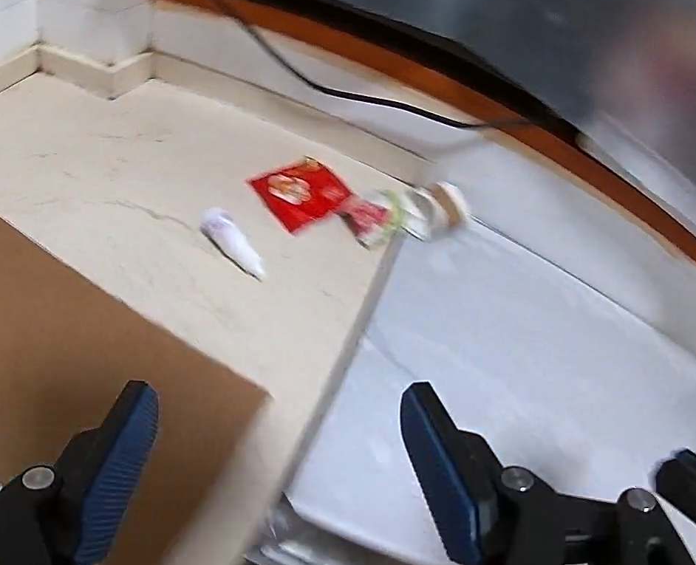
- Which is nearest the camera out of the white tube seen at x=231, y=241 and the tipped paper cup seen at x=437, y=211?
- The white tube.
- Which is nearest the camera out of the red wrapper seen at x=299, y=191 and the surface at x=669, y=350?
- The red wrapper seen at x=299, y=191.
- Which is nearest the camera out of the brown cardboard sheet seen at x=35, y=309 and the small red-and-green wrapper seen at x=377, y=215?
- The brown cardboard sheet.
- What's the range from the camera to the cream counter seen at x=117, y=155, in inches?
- Around 17.0 inches.
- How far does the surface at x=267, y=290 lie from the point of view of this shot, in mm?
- Around 384 millimetres.
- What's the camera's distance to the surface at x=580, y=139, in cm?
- Around 43.9 centimetres.
